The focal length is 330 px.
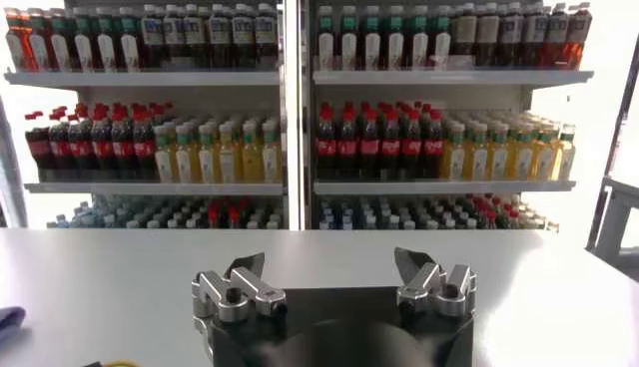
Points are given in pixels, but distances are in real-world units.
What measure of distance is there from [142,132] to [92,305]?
82.7 centimetres

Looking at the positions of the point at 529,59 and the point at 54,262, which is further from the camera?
the point at 529,59

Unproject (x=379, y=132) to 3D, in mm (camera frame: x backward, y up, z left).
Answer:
(-1102, 184, -187)

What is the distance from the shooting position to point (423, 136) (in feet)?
3.598

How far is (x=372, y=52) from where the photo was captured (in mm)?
1039

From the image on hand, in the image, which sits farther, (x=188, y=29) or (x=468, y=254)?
(x=188, y=29)

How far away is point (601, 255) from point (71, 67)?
5.797 ft

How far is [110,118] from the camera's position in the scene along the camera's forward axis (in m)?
1.130

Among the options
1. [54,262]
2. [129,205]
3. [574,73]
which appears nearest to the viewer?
[54,262]

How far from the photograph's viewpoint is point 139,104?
54.15 inches

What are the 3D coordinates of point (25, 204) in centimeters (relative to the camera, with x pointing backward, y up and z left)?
(-158.9, -8.5, 144.3)

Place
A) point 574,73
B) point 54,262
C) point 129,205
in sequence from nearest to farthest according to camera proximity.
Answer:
point 54,262, point 574,73, point 129,205

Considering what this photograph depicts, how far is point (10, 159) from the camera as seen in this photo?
1.635 m

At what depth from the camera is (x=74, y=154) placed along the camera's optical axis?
1.101 m

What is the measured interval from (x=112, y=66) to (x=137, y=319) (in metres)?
0.992

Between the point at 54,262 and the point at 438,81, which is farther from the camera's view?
the point at 438,81

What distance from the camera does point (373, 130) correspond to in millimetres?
1079

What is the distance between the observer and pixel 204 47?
1.051 m

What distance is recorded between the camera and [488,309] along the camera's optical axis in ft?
1.274

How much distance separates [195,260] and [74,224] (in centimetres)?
101.3

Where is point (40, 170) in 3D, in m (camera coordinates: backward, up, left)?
(-1.132, 0.060, 0.977)

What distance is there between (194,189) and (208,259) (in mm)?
671

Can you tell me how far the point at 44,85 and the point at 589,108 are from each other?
178.7cm
